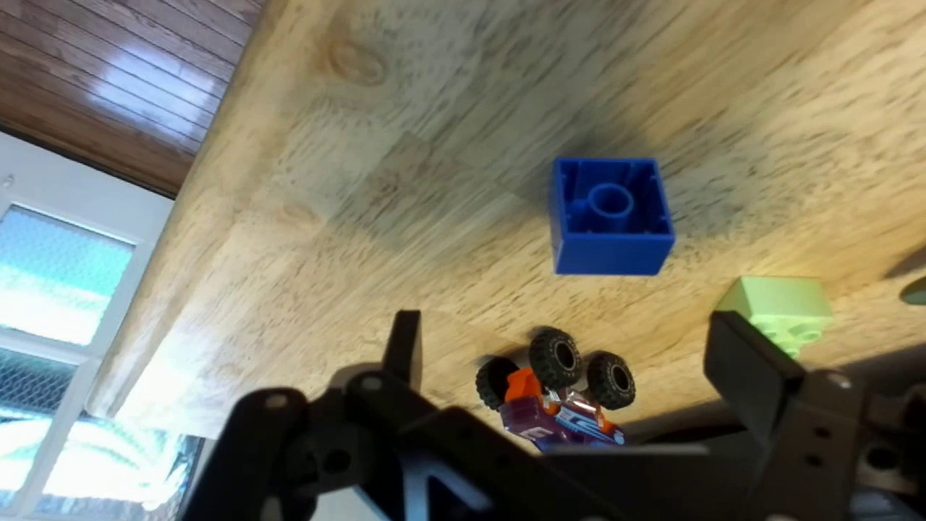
the blue building block seen at [613, 217], width
Use cm.
=> About 3.3 centimetres
For this photo, is the lime-green building block seen at [785, 298] or the toy monster truck seen at [554, 416] closer to the camera?
=> The lime-green building block
Order the blue building block seen at [613, 217] and the butcher-block table seen at [326, 239] by distance to the camera: which is closest?
=> The blue building block
